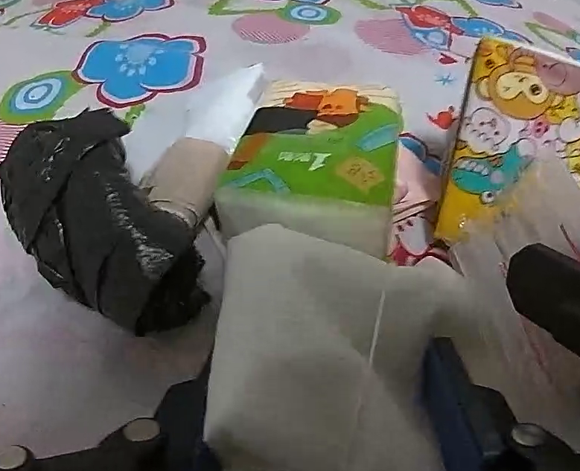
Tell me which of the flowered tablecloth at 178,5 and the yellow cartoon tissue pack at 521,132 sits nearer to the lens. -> the yellow cartoon tissue pack
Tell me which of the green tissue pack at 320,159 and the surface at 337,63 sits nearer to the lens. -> the green tissue pack at 320,159
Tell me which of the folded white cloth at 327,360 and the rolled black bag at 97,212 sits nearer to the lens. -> the folded white cloth
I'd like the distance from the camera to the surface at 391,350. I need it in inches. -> 4.0 in
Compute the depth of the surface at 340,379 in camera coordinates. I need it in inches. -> 3.6 in
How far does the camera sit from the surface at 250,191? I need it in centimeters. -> 13.2 cm
